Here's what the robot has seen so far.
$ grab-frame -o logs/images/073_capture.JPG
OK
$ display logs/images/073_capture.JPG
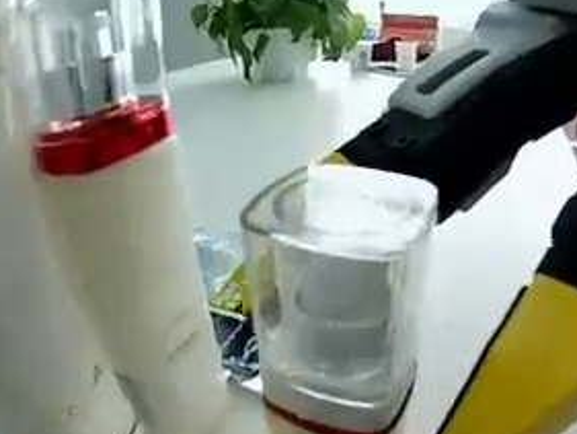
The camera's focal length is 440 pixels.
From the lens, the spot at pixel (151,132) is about 114 millimeters away.
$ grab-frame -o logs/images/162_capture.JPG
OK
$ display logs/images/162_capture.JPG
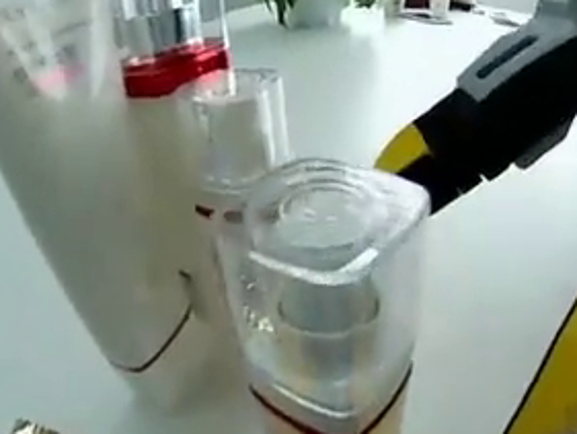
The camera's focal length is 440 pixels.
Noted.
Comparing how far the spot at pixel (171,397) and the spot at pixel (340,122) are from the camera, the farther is the spot at pixel (340,122).
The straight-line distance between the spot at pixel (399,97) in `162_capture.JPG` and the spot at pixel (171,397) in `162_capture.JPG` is 406 millimeters.
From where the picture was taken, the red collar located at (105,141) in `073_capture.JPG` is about 102 millimeters away.
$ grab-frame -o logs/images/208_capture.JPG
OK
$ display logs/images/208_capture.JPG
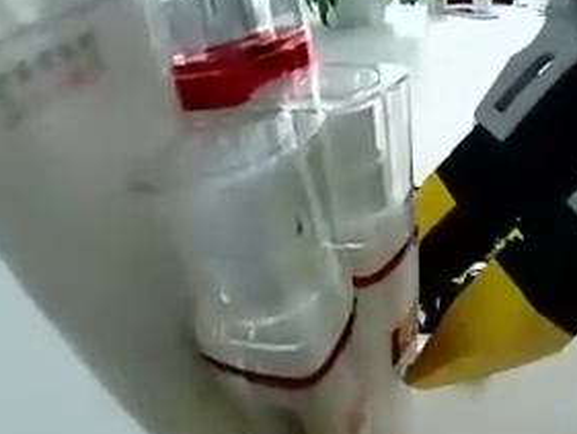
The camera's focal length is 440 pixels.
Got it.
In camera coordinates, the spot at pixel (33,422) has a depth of 171 millimeters.
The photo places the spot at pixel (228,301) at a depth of 71 millimeters.
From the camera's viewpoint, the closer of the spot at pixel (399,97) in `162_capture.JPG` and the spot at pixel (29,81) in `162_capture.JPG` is the spot at pixel (29,81) in `162_capture.JPG`.
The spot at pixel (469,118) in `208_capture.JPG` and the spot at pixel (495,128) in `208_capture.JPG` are 269 millimeters apart.
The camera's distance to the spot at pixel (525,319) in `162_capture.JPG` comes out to 188 millimeters.
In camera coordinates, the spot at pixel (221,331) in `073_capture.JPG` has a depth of 214 millimeters.
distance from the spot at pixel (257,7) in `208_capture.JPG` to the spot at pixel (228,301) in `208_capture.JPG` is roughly 68 millimeters
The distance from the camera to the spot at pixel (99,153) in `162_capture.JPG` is 118 millimeters.
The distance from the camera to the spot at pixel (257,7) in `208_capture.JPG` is 95 millimeters.
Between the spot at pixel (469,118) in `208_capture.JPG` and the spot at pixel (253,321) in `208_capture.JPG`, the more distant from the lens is the spot at pixel (469,118) in `208_capture.JPG`.
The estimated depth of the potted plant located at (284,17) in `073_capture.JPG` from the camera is 852 millimeters.
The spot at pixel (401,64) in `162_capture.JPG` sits 601 millimeters from the camera.
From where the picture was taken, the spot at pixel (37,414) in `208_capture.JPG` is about 175 millimeters away.
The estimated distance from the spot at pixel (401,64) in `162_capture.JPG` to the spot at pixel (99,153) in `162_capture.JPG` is 569 millimeters.
